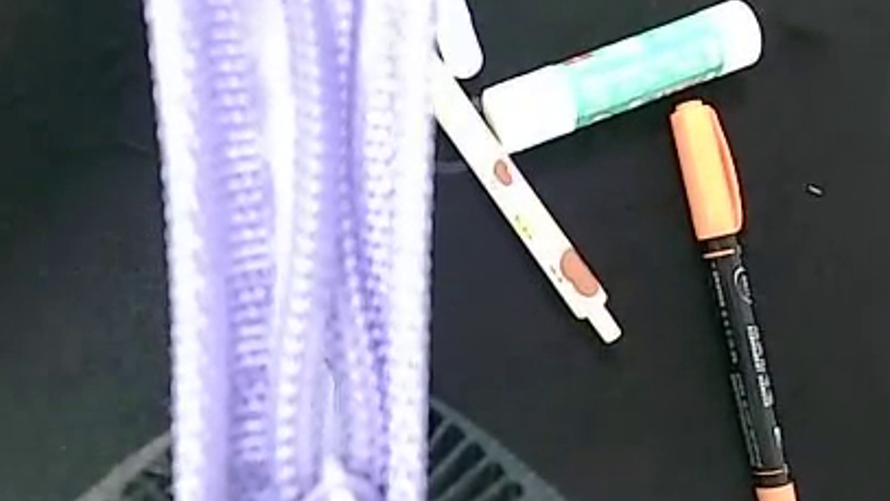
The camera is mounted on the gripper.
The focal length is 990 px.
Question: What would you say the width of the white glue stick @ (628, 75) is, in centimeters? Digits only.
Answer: 1.9

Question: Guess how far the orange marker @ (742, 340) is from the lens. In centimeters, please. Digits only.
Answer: 28.9

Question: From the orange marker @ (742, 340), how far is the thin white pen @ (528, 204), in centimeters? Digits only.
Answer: 7.4

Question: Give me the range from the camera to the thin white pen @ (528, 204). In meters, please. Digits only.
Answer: 0.284

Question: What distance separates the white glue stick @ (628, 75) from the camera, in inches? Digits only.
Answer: 11.0

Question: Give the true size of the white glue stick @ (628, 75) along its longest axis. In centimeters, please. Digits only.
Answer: 8.2

